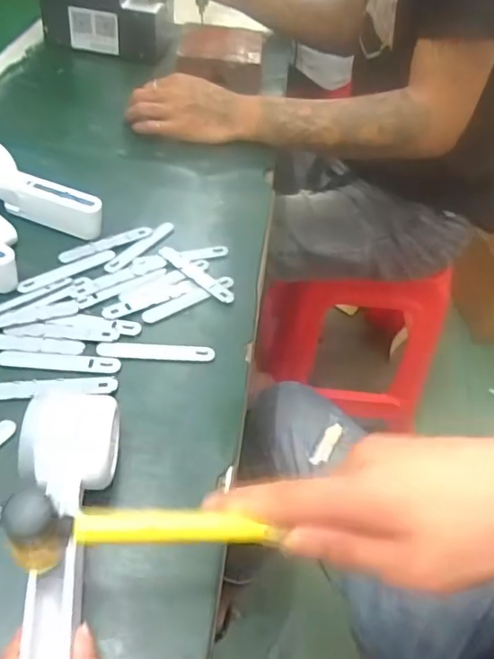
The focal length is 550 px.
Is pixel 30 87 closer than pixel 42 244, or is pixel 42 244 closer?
pixel 42 244

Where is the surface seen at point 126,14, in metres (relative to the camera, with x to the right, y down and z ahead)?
(-0.178, -0.463, 0.764)

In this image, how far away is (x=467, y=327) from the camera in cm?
143.9

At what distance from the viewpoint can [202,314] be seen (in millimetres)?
488

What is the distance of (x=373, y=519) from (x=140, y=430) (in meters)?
0.191

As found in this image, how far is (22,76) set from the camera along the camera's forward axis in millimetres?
743

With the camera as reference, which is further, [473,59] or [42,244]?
[473,59]

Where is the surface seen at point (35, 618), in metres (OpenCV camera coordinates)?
(-0.106, 0.143, 0.287)

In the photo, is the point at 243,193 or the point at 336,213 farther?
the point at 336,213

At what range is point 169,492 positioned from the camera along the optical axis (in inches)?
14.97

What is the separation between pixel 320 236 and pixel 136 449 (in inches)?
19.97

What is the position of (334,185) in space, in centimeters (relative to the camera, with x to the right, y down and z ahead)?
(15.1, -24.9, 93.5)

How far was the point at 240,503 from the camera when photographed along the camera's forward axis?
292mm

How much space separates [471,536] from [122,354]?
0.281m

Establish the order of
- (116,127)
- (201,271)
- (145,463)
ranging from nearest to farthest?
(145,463), (201,271), (116,127)

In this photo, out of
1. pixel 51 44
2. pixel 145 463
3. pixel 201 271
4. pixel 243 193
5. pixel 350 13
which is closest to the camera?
pixel 145 463

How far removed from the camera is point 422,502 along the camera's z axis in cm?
27.5

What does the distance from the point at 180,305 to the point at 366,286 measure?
1.782ft

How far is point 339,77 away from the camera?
4.661ft

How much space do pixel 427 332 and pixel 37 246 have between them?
0.761 m

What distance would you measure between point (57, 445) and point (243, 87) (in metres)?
0.657

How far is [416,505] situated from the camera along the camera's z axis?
0.897 feet

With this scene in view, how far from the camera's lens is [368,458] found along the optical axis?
0.955ft
